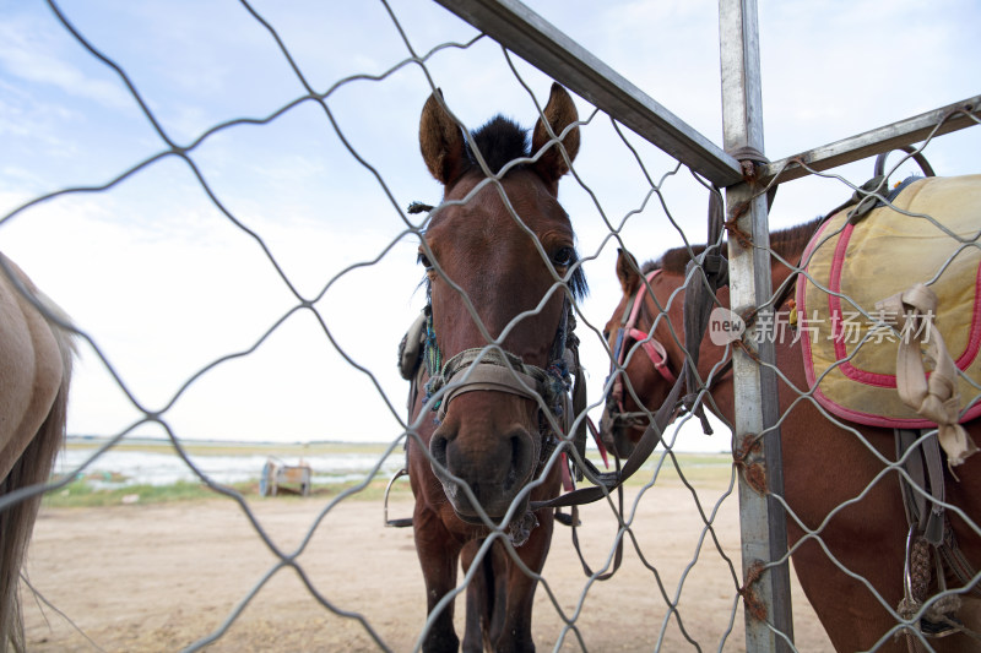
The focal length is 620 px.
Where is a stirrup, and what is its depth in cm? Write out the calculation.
Pixel: (386, 504)
Opposite edges: (395, 527), (396, 472)
Apparent span = √((396 - 395)² + (527 - 472)²) = 55 px
Actual span ≈ 14.0 cm
Depth = focal length × actual span / apparent span = 620 × 14.0 / 55 = 157.8 cm
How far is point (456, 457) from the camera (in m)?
0.729
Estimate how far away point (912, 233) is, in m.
0.893
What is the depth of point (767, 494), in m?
0.781
